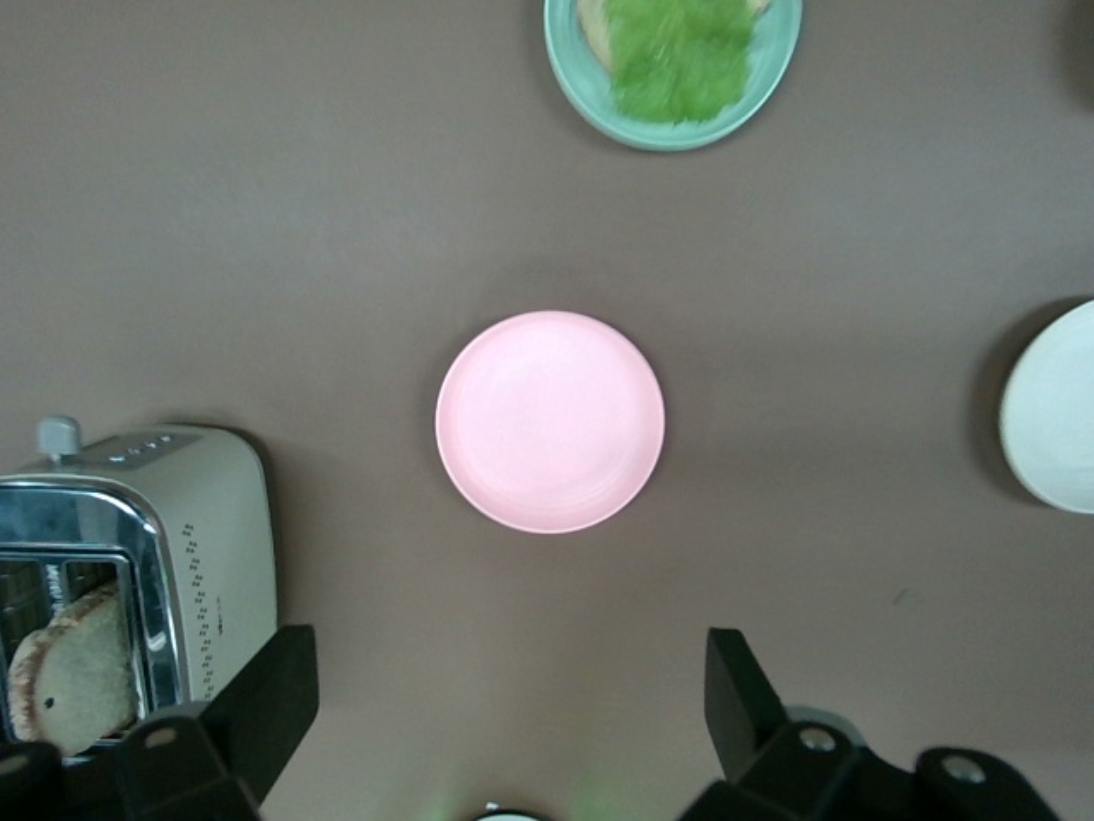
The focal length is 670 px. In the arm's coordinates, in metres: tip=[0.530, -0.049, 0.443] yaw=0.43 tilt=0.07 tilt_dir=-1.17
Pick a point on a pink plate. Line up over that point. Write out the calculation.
Pink plate: at (551, 421)
Spot straight below the gripper: (542, 409)
Offset right in the image ≈ 0.008 m
Offset up in the image ≈ -0.011 m
Image right, in the arm's axes = (cos(yaw), sin(yaw)) = (cos(0.43), sin(0.43)) = (0.909, 0.417)
Image up, in the arm's axes = (-sin(yaw), cos(yaw)) = (-0.417, 0.909)
Move = offset right × image right + offset up × image up = 0.008 × (0.909, 0.417) + (-0.011) × (-0.417, 0.909) = (0.012, -0.007) m
Goal = tip + move = (0.530, -0.049) + (0.012, -0.007) = (0.542, -0.056) m
Length of the move = √(0.012² + (-0.007)²) = 0.014 m
Already lined up (within 0.02 m)? 0.014 < 0.02, so yes
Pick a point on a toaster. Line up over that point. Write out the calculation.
Toaster: at (156, 546)
Spot straight below the gripper: (542, 409)
Offset right in the image ≈ -0.266 m
Offset up in the image ≈ -0.068 m
Image right, in the arm's axes = (cos(yaw), sin(yaw)) = (cos(0.43), sin(0.43)) = (0.909, 0.417)
Image up, in the arm's axes = (-sin(yaw), cos(yaw)) = (-0.417, 0.909)
Move = offset right × image right + offset up × image up = -0.266 × (0.909, 0.417) + (-0.068) × (-0.417, 0.909) = (-0.213, -0.173) m
Goal = tip + move = (0.530, -0.049) + (-0.213, -0.173) = (0.317, -0.222) m
Length of the move = √((-0.213)² + (-0.173)²) = 0.274 m
Already lined up (within 0.02 m)? 0.274 ≥ 0.02, so no
